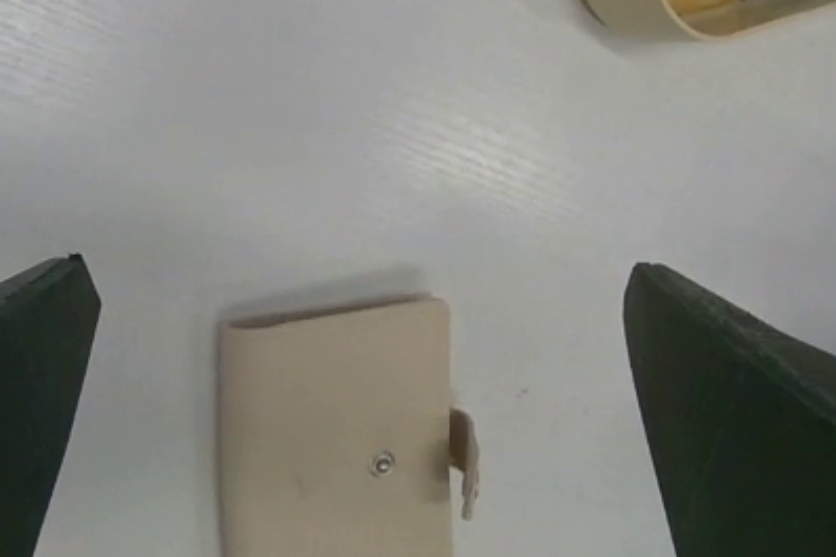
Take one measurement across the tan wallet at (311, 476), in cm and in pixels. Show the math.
Actual size: about 8.4 cm
Edges: (221, 483), (475, 464)
Size in the image = sqrt((475 - 221)^2 + (483 - 464)^2) = 255 px
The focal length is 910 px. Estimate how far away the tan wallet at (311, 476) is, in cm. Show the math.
Distance from the camera = focal length * actual size / size in the image = 910 * 8.4 / 255 = 30.0 cm
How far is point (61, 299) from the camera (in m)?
0.135
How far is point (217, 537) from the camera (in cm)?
28.8
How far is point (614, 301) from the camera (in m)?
0.371
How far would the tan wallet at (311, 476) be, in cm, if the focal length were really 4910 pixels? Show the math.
Distance from the camera = focal length * actual size / size in the image = 4910 * 8.4 / 255 = 161.7 cm
